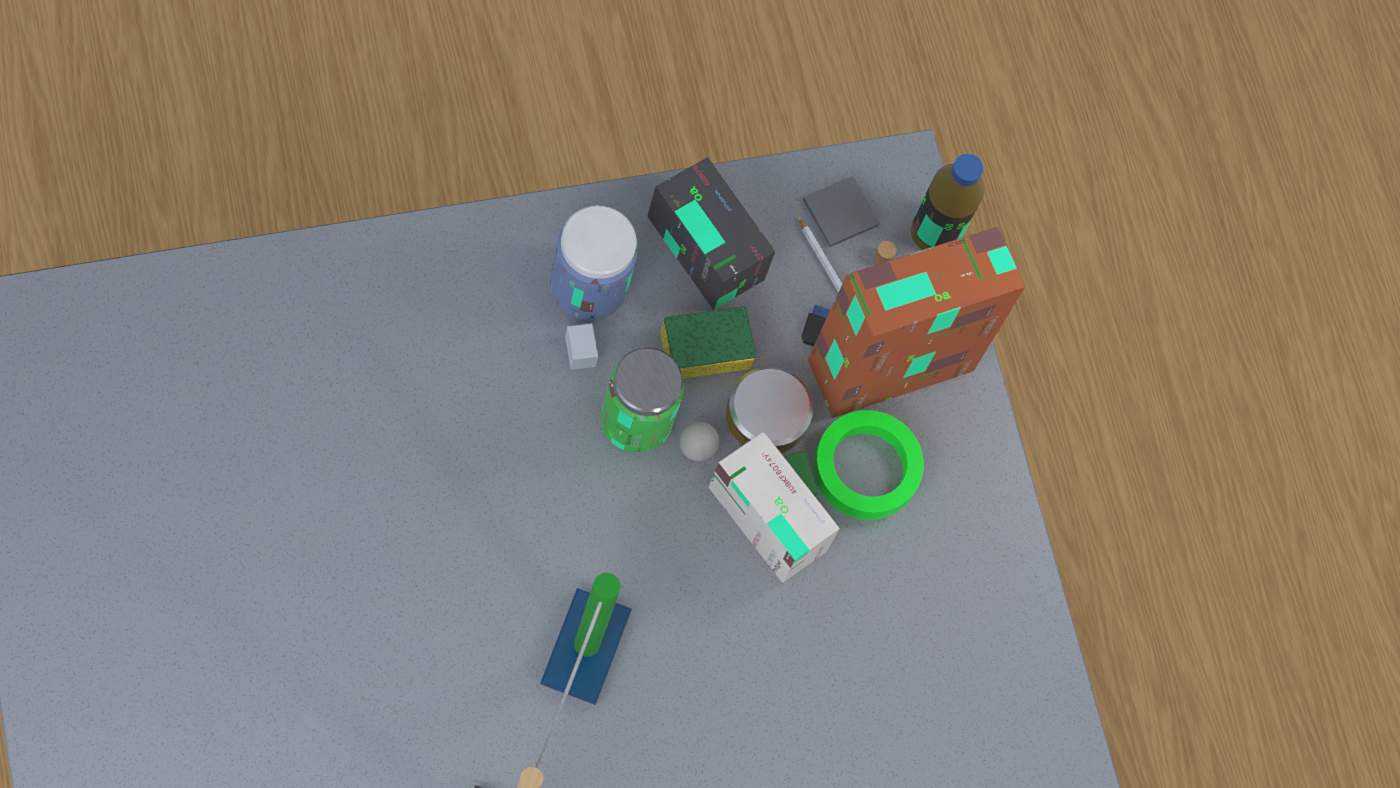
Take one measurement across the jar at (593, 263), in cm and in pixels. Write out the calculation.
Physical size ≈ 7.9 cm
Endpoints: (554, 255), (632, 271)
Apparent size = √((632 − 554)² + (271 − 255)²) = 80 px
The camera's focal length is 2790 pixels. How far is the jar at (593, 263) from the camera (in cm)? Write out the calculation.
Distance from the camera = focal length × physical size ÷ apparent size = 2790 × 7.9 ÷ 80 = 275.5 cm
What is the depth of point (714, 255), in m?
2.810
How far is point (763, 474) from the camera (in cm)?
273.2
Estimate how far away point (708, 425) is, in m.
2.789
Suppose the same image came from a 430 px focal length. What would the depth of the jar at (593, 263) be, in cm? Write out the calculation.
Distance from the camera = focal length × physical size ÷ apparent size = 430 × 7.9 ÷ 80 = 42.5 cm
